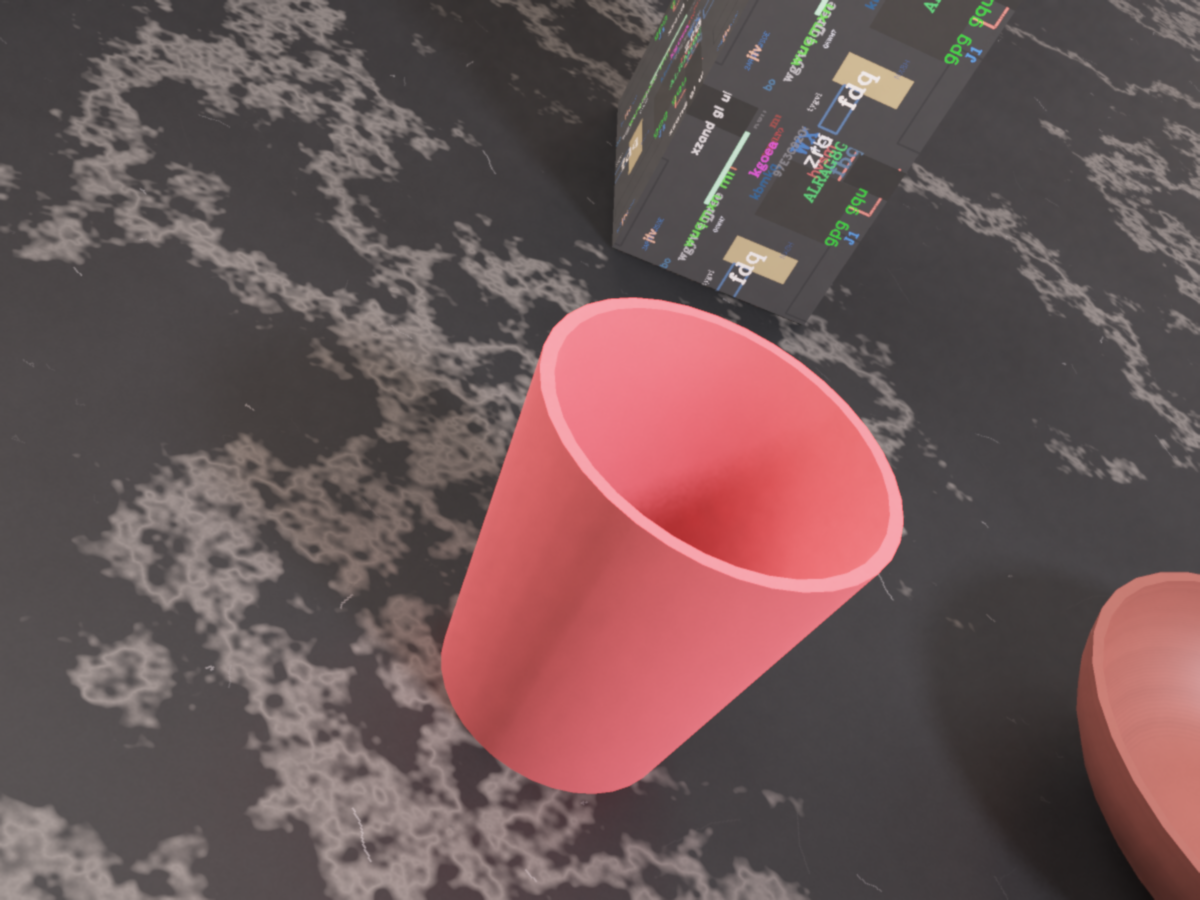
Can you measure the spot at pixel (551, 455) to the cup at (622, 601)? (in centimetres) ~3.0 centimetres
Of the spot at pixel (583, 69) and the cup at (622, 601), which sits deeper in the scene? the spot at pixel (583, 69)
Please report the distance between the lens and the spot at pixel (1172, 561). (in centimetres) ~51.8 centimetres
